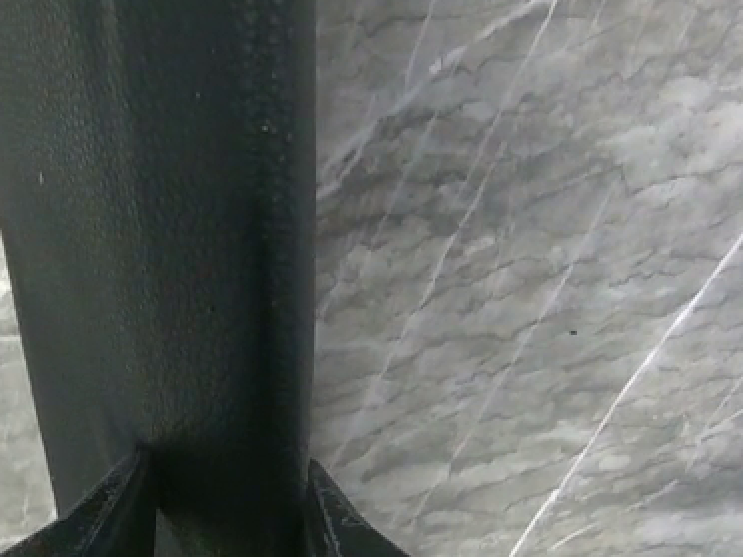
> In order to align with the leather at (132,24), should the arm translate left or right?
left
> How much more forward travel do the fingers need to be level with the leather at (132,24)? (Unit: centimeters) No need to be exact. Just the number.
3
